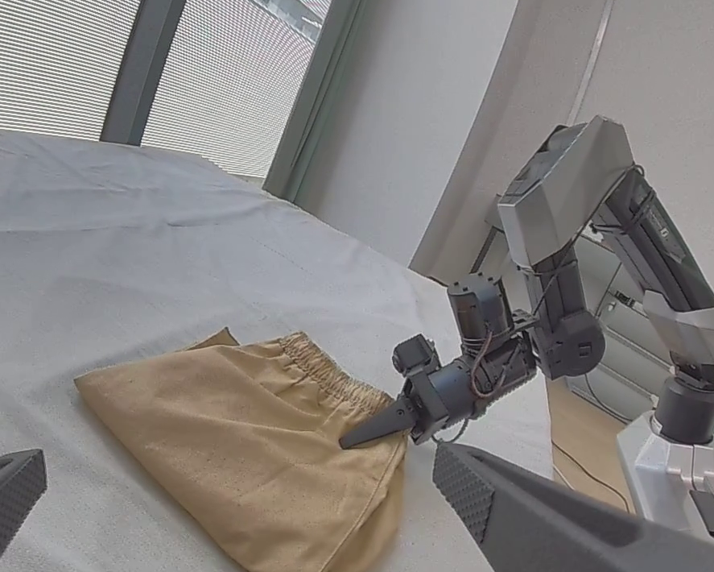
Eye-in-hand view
How far back from the lens is point 575,320, in cm?
=> Point 575,320 is at a depth of 39.6 cm.
Find the distance between point 321,422 and the camera. I need it in cm.
=> The camera is separated from point 321,422 by 40.5 cm.
how far away is point 474,39 from the camera in this shot
I need it in cm.
=> The estimated depth of point 474,39 from the camera is 189.9 cm.
Which is closer to the camera if you compare point 414,97 and point 55,350?
=> For point 414,97 versus point 55,350, closer to the camera is point 55,350.
